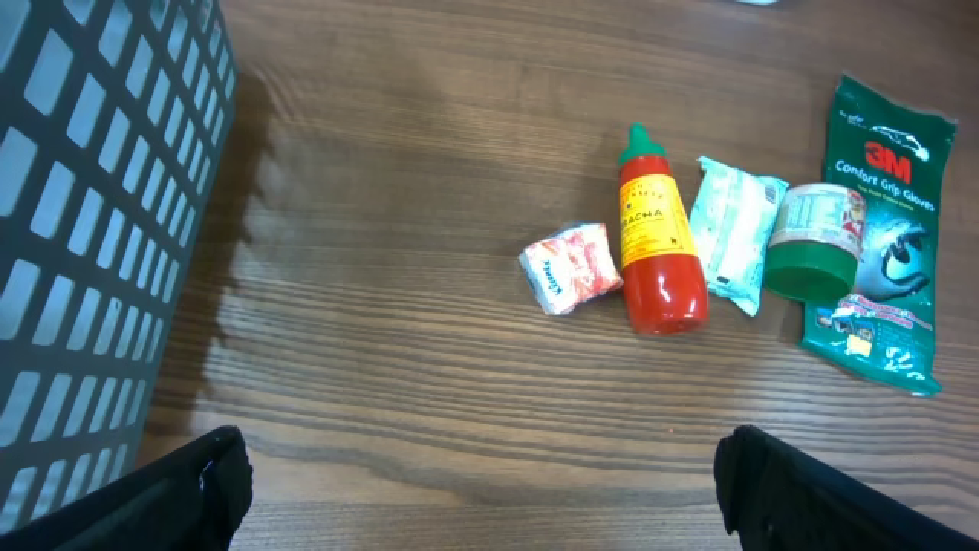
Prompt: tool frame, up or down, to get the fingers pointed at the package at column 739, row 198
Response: down

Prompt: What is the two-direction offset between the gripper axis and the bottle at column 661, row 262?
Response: right 12.7 cm and down 8.1 cm

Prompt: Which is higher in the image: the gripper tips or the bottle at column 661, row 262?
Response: the bottle at column 661, row 262

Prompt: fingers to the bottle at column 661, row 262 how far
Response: 30.6 cm

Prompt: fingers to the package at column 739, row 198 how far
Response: 40.9 cm

